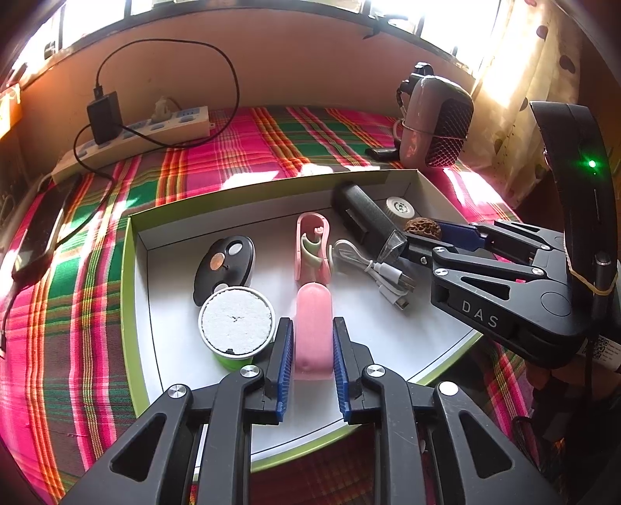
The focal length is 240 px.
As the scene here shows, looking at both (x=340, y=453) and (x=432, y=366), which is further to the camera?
(x=432, y=366)

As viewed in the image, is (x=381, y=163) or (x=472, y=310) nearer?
(x=472, y=310)

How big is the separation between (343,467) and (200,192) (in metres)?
0.22

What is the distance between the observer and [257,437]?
0.304ft

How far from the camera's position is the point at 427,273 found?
170mm

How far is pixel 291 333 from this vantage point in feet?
0.35

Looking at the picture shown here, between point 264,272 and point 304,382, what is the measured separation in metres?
0.07

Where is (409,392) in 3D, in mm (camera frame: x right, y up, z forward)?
(34, -44, 69)

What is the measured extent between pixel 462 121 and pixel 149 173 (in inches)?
14.65

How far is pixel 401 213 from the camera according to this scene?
17.8cm

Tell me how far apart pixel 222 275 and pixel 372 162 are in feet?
0.77

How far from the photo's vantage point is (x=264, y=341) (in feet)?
0.30

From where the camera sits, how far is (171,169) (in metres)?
0.21

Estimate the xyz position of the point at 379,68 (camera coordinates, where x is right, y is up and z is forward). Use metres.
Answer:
(0.138, 0.391, 0.347)

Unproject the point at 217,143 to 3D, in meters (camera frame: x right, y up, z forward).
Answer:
(-0.113, 0.146, 0.248)

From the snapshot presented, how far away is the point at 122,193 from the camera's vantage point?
7.02 inches

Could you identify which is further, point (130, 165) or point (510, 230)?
point (130, 165)

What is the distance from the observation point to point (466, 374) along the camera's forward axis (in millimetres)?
125

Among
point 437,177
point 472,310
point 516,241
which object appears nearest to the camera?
point 472,310

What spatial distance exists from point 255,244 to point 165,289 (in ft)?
0.22

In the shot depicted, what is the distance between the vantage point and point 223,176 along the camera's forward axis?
20.3 cm

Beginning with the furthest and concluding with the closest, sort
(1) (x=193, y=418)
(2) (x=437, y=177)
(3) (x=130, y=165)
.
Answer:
(2) (x=437, y=177), (3) (x=130, y=165), (1) (x=193, y=418)

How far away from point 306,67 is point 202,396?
18.32 inches
